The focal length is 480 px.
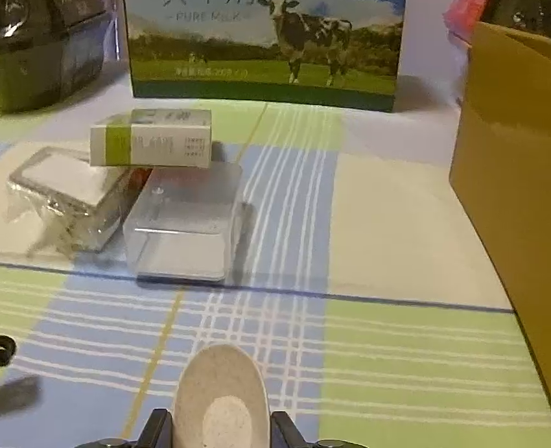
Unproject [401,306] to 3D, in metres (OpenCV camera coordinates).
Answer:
(0.066, 0.041, 0.245)

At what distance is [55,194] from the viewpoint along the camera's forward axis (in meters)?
0.26

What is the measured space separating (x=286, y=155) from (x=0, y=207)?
0.726ft

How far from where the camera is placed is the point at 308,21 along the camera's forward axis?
44.0 cm

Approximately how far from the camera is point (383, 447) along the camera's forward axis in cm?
17.4

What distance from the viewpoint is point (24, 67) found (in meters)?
0.44

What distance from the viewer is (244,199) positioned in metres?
0.32

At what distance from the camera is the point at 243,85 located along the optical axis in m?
0.48

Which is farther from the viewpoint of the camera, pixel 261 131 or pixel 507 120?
pixel 261 131

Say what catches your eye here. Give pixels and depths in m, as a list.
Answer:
- milk carton box (263, 14): 0.440 m
- speckled beige spoon (219, 442): 0.131 m

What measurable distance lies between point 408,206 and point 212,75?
25.4 centimetres

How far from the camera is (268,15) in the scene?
0.44m

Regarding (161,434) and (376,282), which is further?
(376,282)

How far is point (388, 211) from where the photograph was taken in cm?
32.3

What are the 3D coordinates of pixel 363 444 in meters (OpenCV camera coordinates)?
(0.036, 0.085, 0.175)

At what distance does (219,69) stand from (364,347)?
0.35 meters

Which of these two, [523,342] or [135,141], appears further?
[135,141]

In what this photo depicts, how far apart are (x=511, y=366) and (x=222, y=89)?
0.38m
